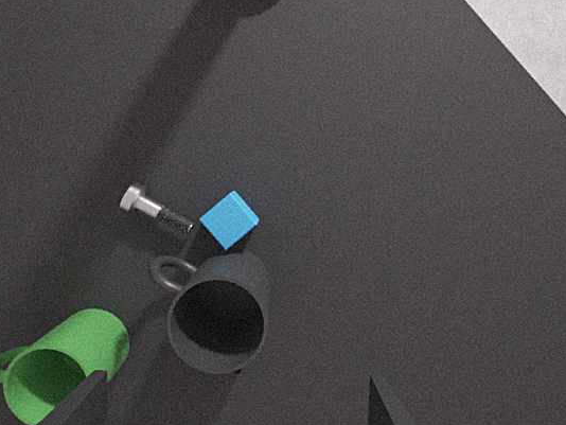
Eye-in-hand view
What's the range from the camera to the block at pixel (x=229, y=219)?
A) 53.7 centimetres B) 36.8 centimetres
B
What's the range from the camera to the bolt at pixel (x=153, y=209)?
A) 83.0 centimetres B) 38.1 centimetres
B
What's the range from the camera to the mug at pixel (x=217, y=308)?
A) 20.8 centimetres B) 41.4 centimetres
B
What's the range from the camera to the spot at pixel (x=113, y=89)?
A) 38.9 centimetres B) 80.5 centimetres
A
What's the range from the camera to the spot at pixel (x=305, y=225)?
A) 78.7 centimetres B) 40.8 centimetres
B
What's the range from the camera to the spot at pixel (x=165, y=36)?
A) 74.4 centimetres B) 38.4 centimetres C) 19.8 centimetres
B
